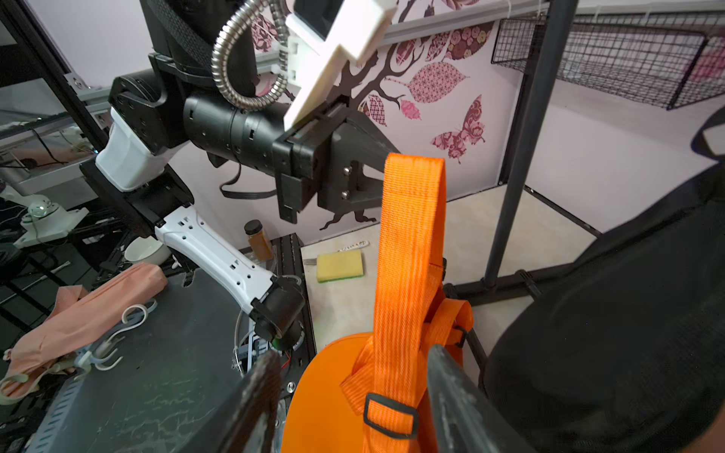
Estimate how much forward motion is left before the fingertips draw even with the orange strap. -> ~2.8 in
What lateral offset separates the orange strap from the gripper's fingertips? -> 1.7 in right
